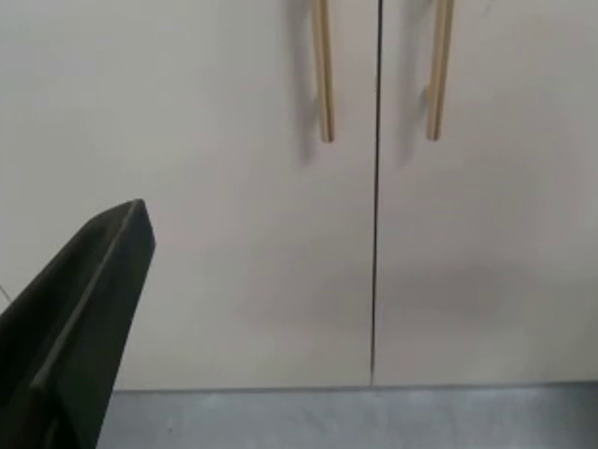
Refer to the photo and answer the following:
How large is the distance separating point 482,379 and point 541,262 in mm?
252

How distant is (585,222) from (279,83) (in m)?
0.336

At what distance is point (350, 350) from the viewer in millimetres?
790

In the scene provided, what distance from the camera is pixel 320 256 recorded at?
2.148 ft

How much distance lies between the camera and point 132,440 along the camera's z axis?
0.841 metres

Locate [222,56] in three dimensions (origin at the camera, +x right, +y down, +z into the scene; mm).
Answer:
(-58, -130, 494)

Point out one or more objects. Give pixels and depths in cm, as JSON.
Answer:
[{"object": "cabinet doors", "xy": [169, 180], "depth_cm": 58.8}]

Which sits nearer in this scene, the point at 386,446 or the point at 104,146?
the point at 104,146

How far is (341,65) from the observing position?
492 mm

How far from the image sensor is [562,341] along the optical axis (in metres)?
0.760

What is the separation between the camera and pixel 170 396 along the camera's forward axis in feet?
2.889

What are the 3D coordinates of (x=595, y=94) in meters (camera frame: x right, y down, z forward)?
(0.245, -0.108, 0.504)

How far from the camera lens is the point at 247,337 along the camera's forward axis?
2.523ft

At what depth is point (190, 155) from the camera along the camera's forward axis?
56.6 cm

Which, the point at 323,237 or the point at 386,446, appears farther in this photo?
the point at 386,446

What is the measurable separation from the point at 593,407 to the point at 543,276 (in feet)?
0.928

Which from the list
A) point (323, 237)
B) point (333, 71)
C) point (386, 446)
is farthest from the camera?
point (386, 446)

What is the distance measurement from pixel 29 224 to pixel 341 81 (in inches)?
13.97
